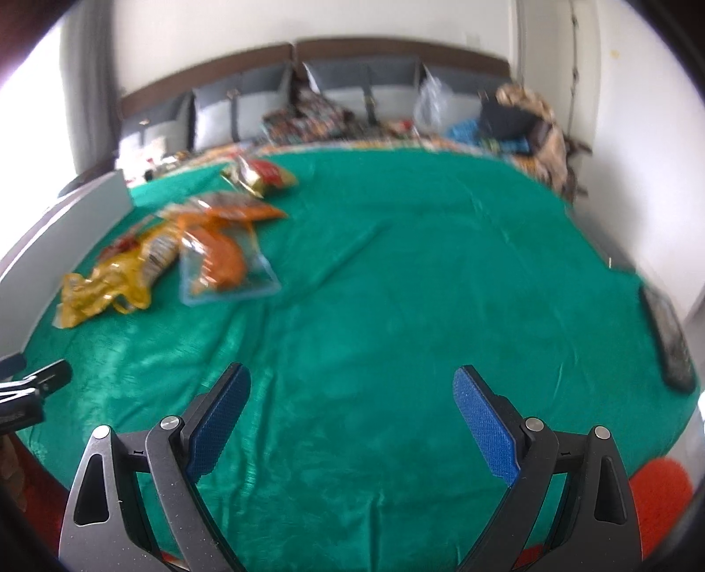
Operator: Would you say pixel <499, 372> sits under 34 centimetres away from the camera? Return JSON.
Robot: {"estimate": true}
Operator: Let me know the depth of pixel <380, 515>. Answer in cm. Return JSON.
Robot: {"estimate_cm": 10.2}
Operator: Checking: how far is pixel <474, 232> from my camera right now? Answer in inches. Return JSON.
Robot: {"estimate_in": 11.5}
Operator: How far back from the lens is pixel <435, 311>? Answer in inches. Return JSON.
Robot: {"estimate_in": 8.1}
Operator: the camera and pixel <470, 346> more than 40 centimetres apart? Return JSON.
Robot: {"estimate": false}
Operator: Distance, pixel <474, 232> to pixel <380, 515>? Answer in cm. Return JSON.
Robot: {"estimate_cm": 29.5}
